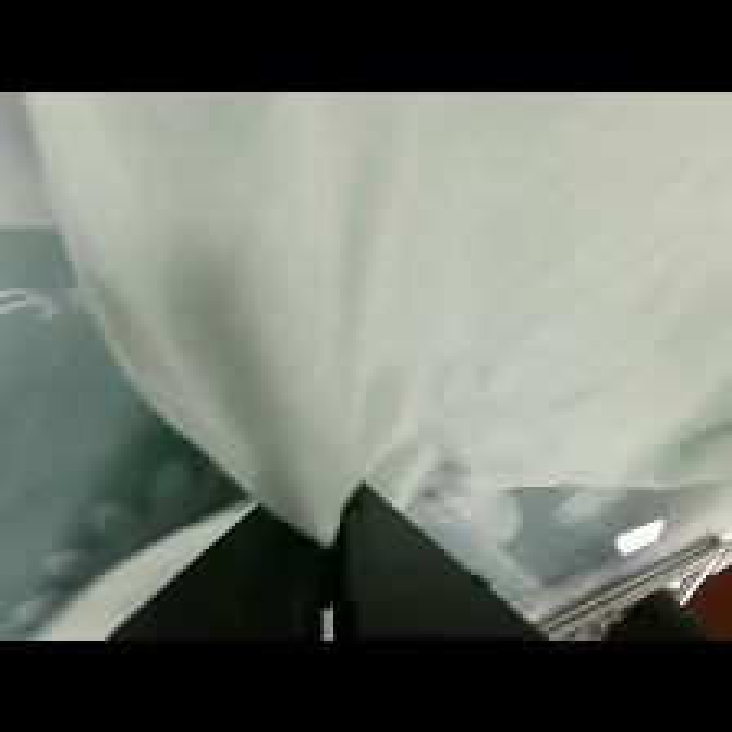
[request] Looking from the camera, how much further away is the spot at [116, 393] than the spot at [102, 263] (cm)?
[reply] ~3.0 centimeters
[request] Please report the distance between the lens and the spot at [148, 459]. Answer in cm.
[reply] ~24.1 centimeters
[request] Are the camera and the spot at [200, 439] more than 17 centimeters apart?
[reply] yes
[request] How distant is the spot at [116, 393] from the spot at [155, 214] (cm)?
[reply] ~5.6 centimeters
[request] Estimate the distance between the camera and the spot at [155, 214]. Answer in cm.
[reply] ~18.9 centimeters
